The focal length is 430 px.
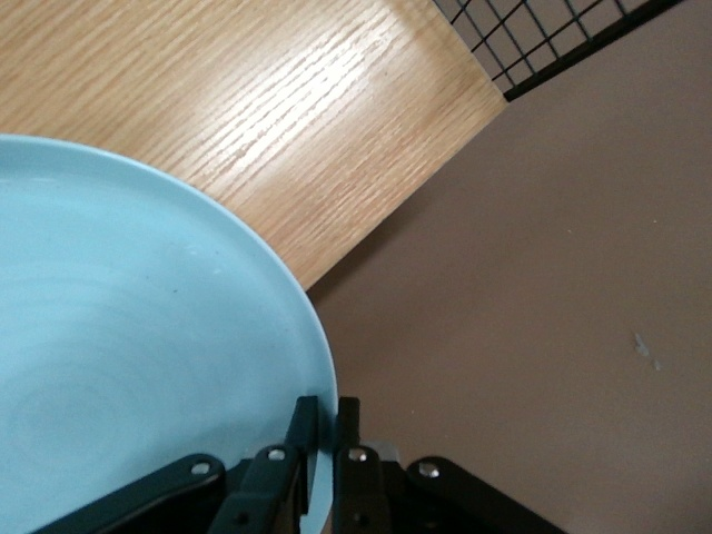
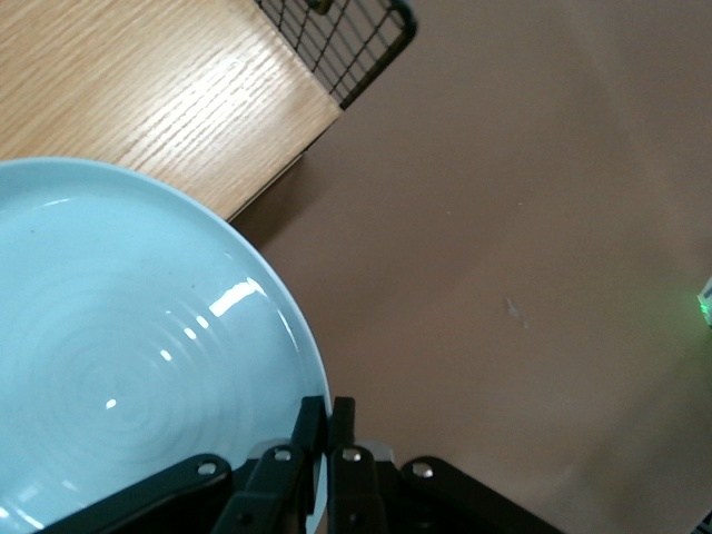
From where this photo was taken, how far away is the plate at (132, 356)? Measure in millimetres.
The camera is 160 mm from the plate at (132, 356).
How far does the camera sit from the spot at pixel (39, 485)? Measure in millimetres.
154 mm.
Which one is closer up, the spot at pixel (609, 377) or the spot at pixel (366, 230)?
Looks like the spot at pixel (366, 230).
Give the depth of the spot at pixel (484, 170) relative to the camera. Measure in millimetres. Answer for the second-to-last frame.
329 mm, roughly.
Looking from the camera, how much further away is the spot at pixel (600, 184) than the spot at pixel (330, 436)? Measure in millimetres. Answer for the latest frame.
Something like 318 mm.
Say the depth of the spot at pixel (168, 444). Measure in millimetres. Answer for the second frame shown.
164 mm or so.
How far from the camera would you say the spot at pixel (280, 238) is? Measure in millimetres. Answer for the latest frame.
It's roughly 369 mm from the lens.
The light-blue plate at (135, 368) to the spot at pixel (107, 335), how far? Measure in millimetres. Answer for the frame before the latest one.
Straight line: 15 mm.
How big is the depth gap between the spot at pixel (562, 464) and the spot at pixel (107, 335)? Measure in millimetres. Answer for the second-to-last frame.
Around 211 mm deeper.
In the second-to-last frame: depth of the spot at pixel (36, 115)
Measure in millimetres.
Its depth is about 138 mm.
